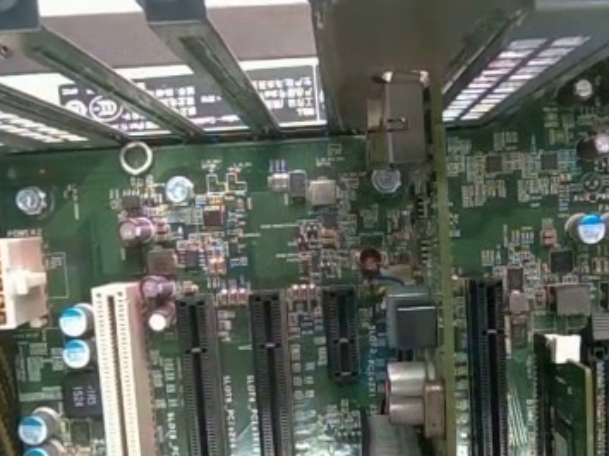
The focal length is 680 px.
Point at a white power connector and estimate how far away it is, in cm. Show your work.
Location: (23, 275)
Edge pixels: (0, 238), (6, 329)
Span in pixels = √((6 - 0)² + (329 - 238)²) = 91 px
True span ≈ 2.3 cm
Depth = focal length · true span / span in pixels = 680 · 2.3 / 91 = 17.2 cm
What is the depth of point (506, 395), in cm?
19.5
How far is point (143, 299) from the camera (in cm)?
18.9
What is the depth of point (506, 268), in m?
0.196
